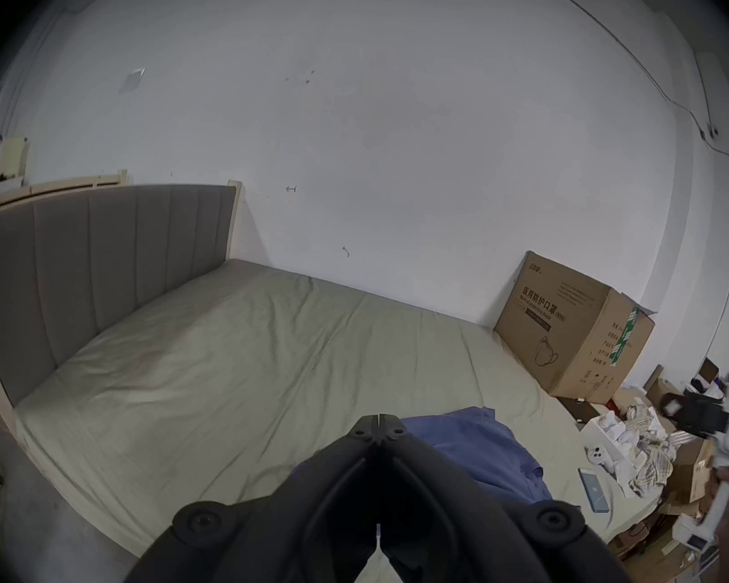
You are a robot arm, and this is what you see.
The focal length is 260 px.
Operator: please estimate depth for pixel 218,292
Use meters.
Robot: 0.812 m
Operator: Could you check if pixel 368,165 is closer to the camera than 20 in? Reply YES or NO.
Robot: NO
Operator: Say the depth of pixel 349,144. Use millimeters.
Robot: 1045 mm
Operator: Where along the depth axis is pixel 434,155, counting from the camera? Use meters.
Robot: 1.058 m
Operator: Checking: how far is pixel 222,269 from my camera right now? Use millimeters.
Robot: 1019 mm
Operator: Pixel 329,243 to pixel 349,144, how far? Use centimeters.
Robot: 47.3 cm
